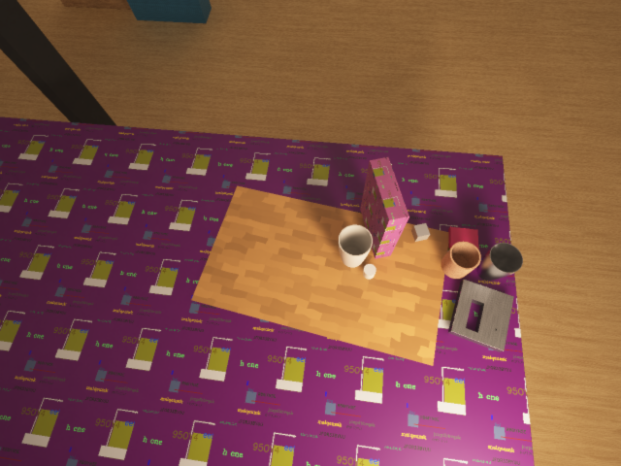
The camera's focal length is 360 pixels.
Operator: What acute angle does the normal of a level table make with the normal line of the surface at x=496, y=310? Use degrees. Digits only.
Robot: 0
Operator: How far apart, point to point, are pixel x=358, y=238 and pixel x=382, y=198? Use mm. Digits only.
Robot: 161
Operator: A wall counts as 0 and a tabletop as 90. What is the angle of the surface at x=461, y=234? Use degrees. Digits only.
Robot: 90
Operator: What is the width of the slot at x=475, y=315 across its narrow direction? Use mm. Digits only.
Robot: 25
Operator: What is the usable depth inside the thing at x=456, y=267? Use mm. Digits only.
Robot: 62
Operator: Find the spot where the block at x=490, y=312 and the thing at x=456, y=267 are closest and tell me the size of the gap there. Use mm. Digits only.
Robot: 7
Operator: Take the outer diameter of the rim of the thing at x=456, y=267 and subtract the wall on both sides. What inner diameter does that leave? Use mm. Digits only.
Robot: 56
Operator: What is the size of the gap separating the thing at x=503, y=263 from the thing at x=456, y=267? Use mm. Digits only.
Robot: 7
